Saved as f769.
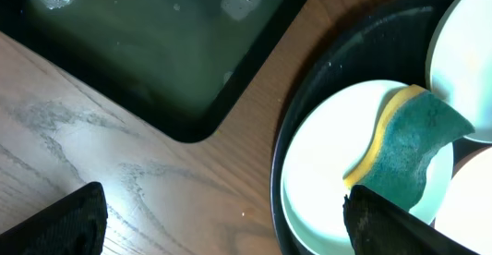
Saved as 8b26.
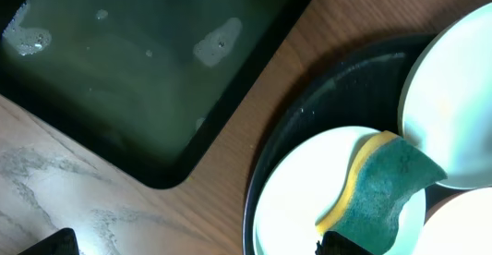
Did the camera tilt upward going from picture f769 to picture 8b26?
yes

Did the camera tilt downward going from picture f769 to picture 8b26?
no

